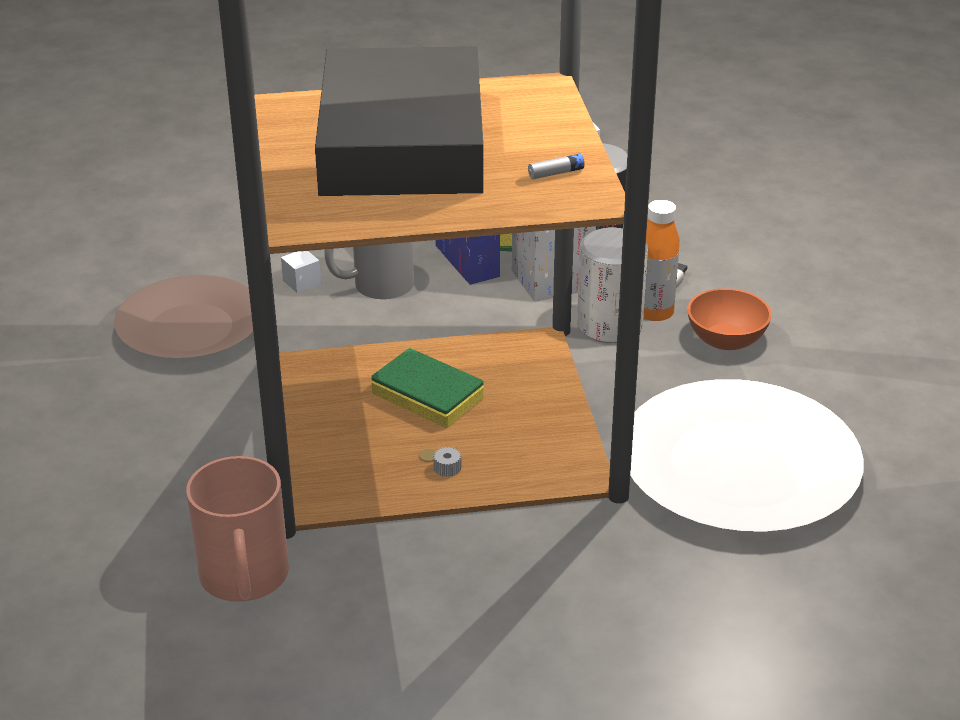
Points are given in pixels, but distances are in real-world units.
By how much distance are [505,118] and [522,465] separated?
34.4cm

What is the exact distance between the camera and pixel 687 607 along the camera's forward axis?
1.444 metres

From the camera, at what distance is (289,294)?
1862mm

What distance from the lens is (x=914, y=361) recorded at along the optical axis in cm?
175.0

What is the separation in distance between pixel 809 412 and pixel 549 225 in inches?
16.92

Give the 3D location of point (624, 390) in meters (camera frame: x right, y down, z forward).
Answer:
(0.134, 0.028, 1.480)

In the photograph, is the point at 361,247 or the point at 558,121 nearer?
the point at 558,121

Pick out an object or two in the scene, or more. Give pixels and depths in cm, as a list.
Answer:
- sponge (427, 387): 166.2 cm
- gear (447, 462): 157.6 cm

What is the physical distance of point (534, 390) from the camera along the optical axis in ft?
5.572

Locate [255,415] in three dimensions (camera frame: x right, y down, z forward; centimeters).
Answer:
(-23.5, 5.8, 167.6)

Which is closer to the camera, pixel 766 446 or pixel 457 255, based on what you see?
pixel 766 446

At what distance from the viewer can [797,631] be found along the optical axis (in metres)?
1.420

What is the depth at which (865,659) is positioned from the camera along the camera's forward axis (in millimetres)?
1392

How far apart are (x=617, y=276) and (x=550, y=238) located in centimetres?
11.6

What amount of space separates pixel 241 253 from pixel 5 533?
52.9 centimetres

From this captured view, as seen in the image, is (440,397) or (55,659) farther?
(440,397)

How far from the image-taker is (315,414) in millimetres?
1666

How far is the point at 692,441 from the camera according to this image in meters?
1.632
